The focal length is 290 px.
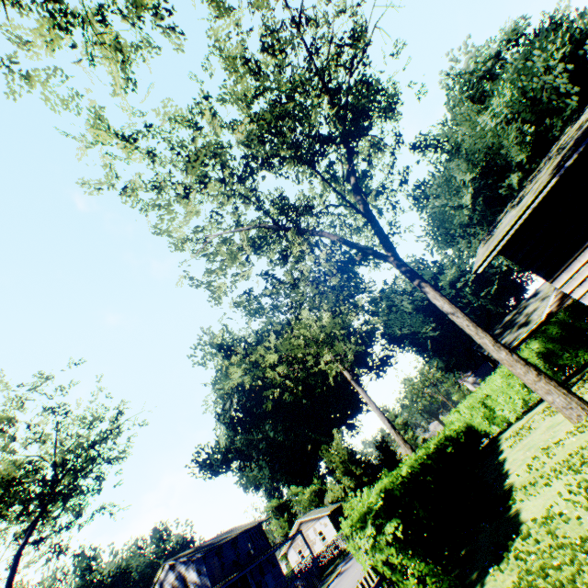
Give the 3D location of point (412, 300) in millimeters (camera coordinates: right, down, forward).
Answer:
(19754, 1144, 48812)

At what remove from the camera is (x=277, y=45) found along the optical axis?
39.9 feet

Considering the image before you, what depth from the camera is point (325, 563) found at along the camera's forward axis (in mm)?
37250

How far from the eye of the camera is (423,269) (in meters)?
52.3

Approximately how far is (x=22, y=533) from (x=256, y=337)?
105 feet

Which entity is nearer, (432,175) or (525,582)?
(525,582)

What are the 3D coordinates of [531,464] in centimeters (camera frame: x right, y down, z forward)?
(757, 543, 937)

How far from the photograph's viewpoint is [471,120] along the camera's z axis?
100.0ft

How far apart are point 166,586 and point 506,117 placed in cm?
5858

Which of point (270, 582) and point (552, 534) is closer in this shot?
point (552, 534)

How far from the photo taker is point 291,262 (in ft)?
83.3

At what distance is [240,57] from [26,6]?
8.26 metres

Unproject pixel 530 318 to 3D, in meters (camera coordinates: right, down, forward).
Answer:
(19.05, 1.96, 23.67)

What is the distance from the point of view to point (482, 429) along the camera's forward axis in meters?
20.4

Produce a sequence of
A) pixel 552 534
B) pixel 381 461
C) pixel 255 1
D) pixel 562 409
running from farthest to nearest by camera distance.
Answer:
1. pixel 381 461
2. pixel 255 1
3. pixel 562 409
4. pixel 552 534

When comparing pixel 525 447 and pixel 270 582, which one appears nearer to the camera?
pixel 525 447

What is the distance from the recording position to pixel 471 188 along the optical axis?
2573 cm

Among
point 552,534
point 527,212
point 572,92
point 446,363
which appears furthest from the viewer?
point 446,363

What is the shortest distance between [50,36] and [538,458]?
1768cm

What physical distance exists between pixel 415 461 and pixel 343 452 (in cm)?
482

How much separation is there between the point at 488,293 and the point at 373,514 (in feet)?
162

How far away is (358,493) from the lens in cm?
644

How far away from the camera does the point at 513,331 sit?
24438 millimetres
